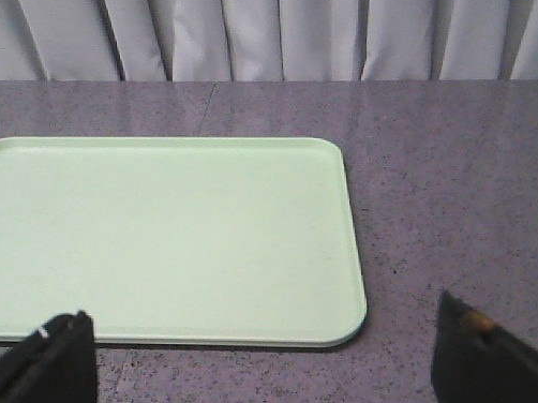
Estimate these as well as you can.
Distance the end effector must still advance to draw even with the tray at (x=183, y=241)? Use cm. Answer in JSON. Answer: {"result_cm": 29.8}
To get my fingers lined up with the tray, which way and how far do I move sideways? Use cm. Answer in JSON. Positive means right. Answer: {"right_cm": -6.0}
